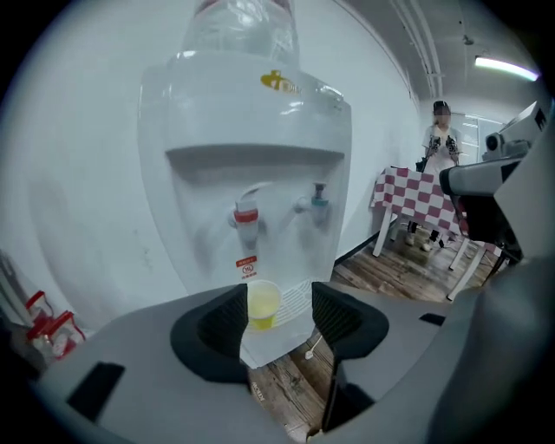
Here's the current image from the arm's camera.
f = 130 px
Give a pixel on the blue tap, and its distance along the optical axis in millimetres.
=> <318, 199>, 168 mm
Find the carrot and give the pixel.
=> carrot not found
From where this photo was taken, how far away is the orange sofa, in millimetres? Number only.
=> orange sofa not visible
